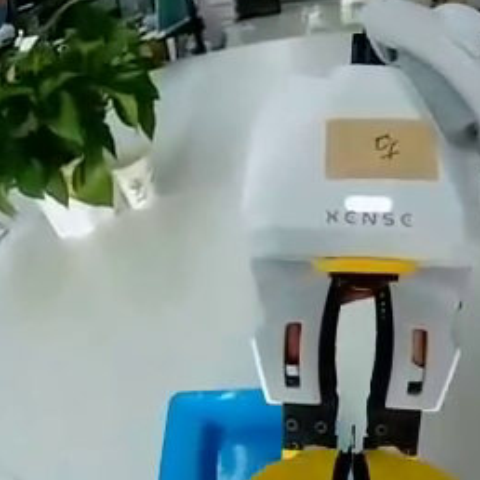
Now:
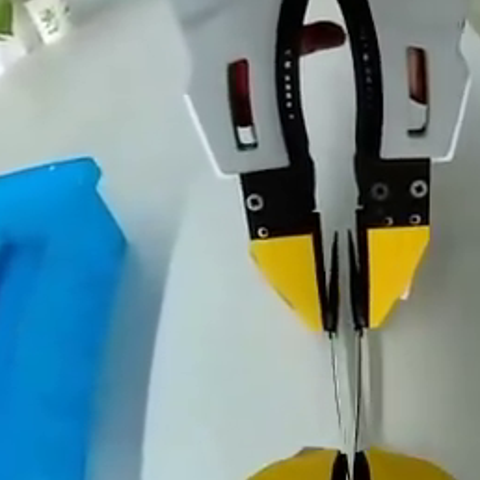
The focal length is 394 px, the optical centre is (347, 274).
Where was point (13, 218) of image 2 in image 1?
[226, 412]
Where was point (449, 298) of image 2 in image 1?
out of view
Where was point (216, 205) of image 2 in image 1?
hidden
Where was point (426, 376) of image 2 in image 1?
out of view
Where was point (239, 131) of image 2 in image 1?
moved
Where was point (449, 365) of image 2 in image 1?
out of view
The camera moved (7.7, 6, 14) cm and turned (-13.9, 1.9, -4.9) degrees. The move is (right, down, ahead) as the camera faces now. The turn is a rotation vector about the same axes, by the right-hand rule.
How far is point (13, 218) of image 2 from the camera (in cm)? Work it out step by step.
Same point in image 1: (226, 412)
Lens distortion: too large to triangulate
Estimated depth ~ 16.0 cm
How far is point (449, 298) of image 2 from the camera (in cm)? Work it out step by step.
Same point in image 1: out of view, so can't triangulate
Estimated depth ~ 16.9 cm
